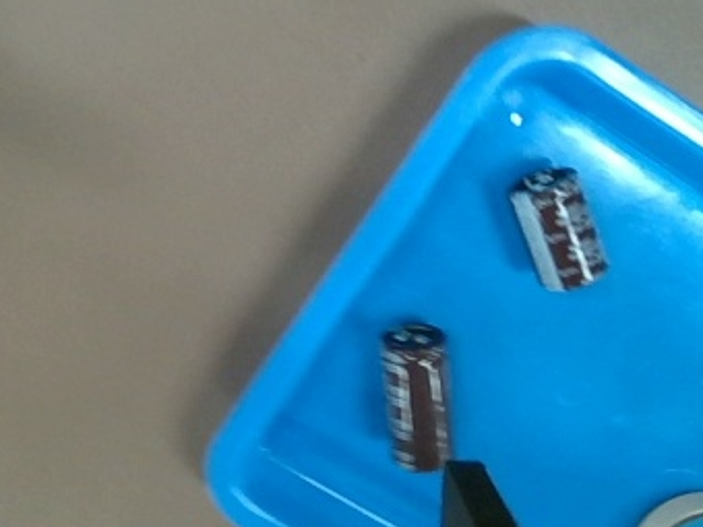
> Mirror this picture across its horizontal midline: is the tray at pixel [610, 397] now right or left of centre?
right
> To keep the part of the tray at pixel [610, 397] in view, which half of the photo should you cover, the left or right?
left
